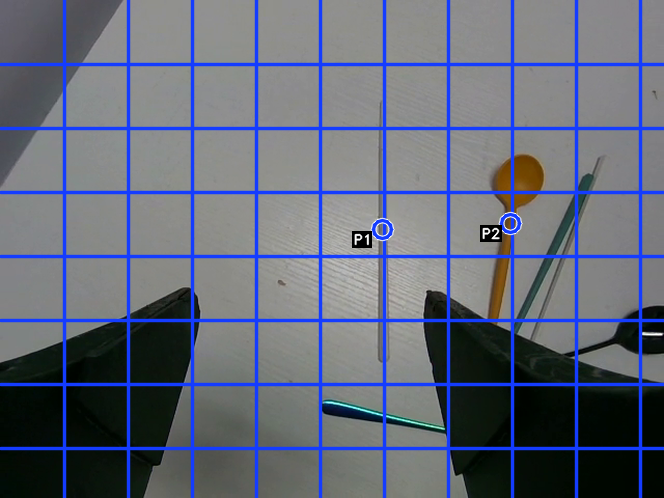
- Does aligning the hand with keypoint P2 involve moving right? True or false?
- True
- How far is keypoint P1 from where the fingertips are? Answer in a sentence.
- Measured from the fingertips, keypoint P1 is 214 mm away.
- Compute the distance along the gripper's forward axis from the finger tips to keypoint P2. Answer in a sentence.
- The along-axis distance from the fingertips to keypoint P2 works out to 165 mm.
